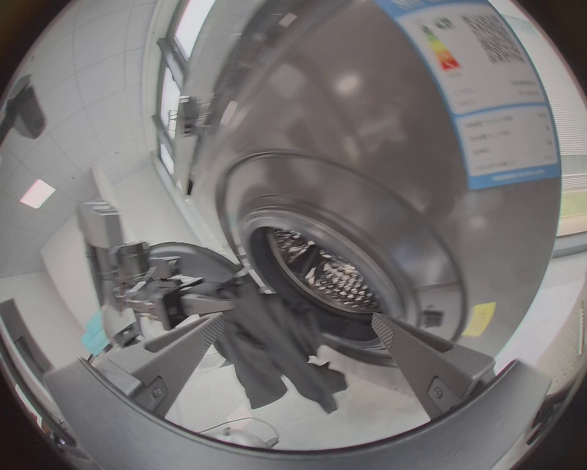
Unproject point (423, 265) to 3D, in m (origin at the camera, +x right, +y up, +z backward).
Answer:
(0.103, -0.024, -0.102)

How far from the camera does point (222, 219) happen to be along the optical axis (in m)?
0.31

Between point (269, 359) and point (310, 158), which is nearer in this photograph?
point (310, 158)

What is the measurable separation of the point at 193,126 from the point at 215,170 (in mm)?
67

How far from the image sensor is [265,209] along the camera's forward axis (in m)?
0.20

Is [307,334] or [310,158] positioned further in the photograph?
[307,334]

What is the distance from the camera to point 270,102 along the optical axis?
96 mm

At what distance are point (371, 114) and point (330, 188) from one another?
0.198 ft

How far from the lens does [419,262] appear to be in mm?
104

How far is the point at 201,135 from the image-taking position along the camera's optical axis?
0.536 feet

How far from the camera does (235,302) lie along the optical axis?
0.19m

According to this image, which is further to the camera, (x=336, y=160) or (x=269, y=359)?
(x=269, y=359)

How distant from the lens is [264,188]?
0.17 meters

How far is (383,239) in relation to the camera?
0.12 meters

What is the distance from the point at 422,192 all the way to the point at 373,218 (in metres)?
0.04

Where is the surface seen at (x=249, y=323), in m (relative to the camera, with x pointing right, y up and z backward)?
(-0.058, -0.117, -0.189)

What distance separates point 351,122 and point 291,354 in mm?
260

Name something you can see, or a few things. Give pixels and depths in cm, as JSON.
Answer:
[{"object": "hanging garment", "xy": [275, 348], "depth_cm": 19.0}]
